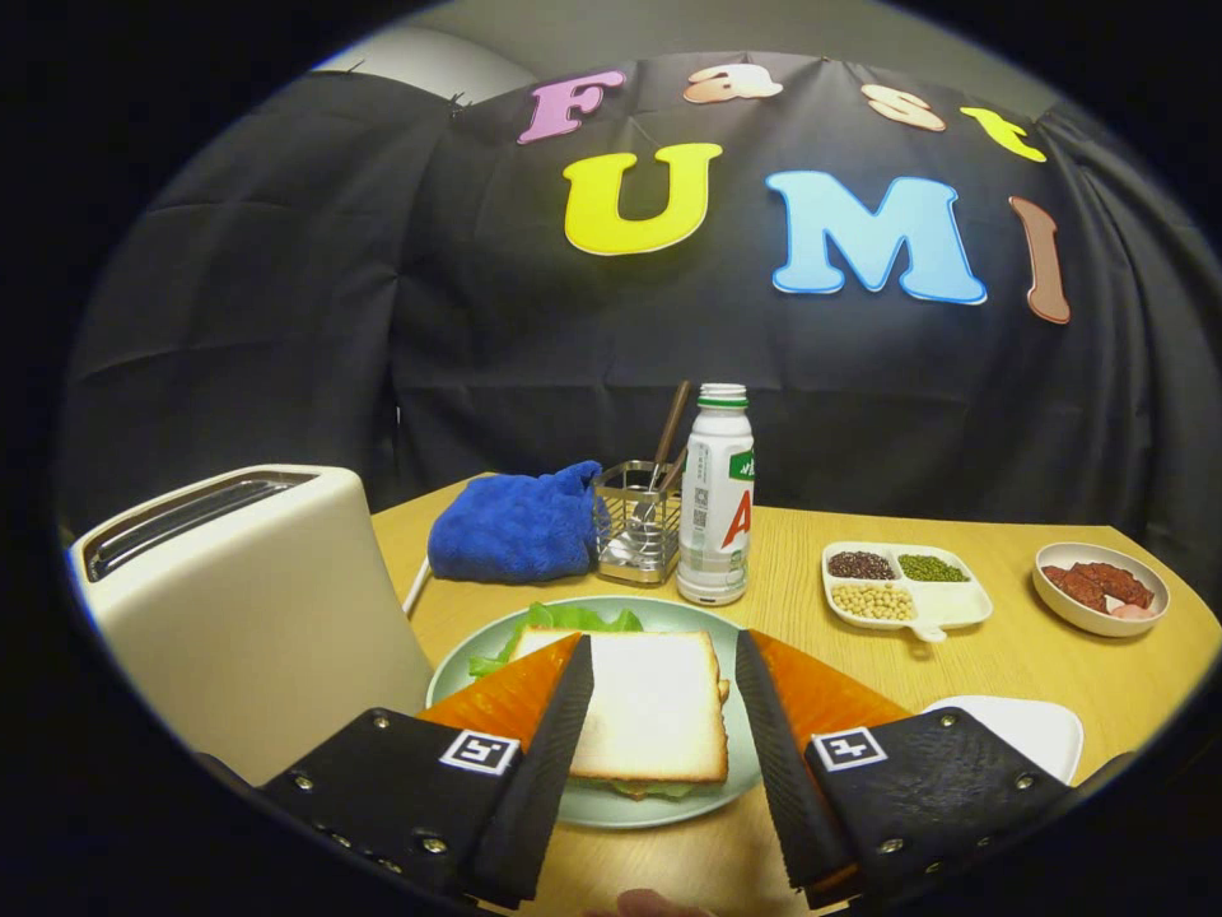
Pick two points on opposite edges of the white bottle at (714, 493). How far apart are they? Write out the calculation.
True size ~ 5.1 cm
Edges: (682, 491), (752, 496)
Apparent size = sqrt((752 - 682)**2 + (496 - 491)**2) = 70 px
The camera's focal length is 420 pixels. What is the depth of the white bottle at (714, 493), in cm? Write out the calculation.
Depth = focal length * true size / apparent size = 420 * 5.1 / 70 = 30.6 cm
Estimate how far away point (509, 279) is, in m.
0.64
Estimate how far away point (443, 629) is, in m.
0.26
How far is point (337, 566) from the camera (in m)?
0.12
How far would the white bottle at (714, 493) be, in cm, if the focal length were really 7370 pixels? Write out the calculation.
Depth = focal length * true size / apparent size = 7370 * 5.1 / 70 = 537.0 cm
